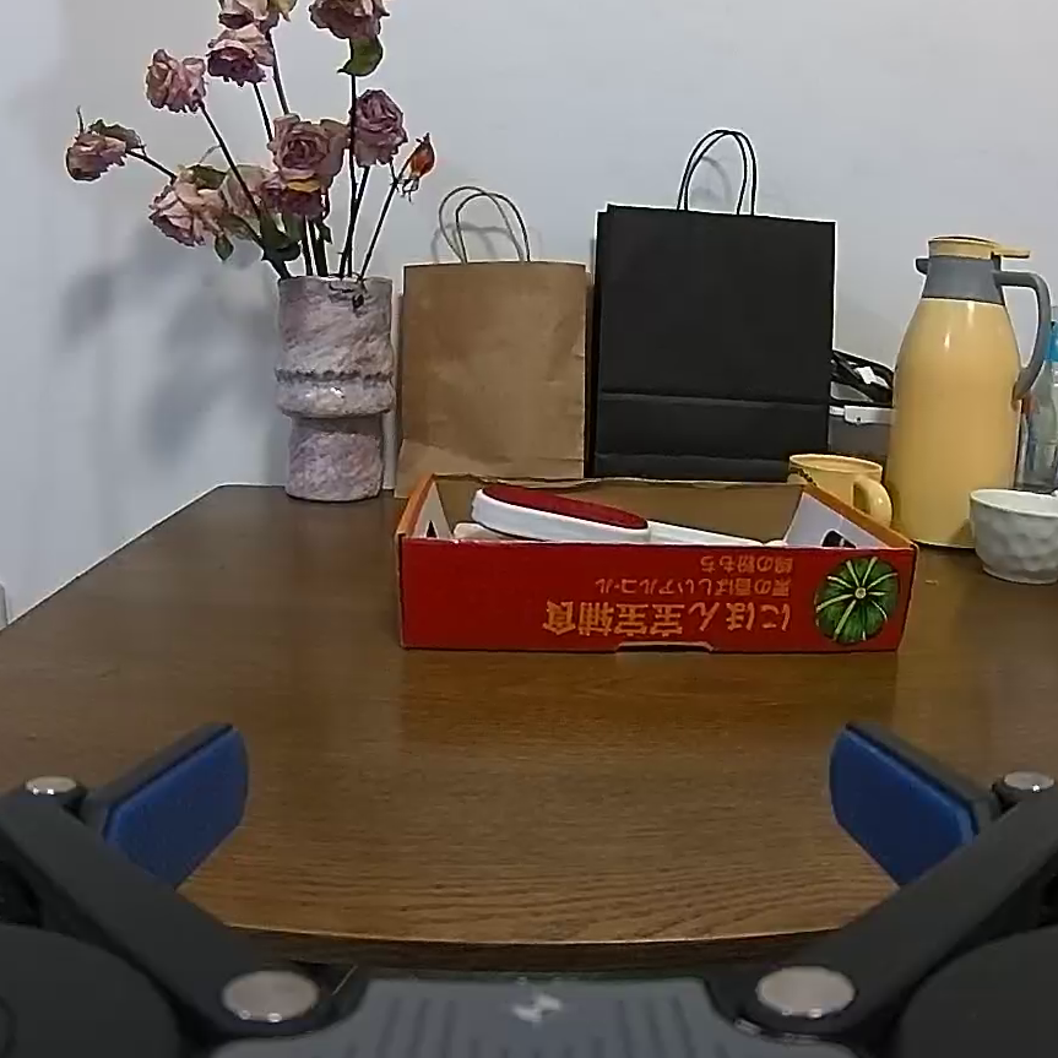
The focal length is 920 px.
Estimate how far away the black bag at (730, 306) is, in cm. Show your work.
Real size: about 26.5 cm
Edges: (589, 303), (834, 309)
Apparent size = sqrt((834 - 589)^2 + (309 - 303)^2) = 245 px
Depth = focal length * real size / apparent size = 920 * 26.5 / 245 = 99.5 cm
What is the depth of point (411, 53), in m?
0.979
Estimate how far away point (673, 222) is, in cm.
92.9
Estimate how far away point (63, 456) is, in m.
1.068
